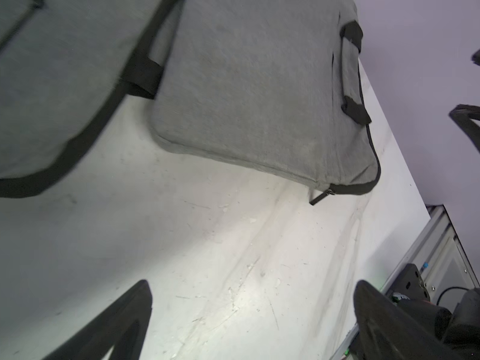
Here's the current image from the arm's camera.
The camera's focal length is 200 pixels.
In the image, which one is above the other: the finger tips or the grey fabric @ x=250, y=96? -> the grey fabric @ x=250, y=96
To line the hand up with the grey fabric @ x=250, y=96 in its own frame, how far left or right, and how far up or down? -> left 0.6cm, then up 6.1cm
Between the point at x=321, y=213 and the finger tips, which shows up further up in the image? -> the point at x=321, y=213
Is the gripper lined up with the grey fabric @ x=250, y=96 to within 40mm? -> no
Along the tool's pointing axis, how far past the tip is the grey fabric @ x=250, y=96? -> 18.3cm
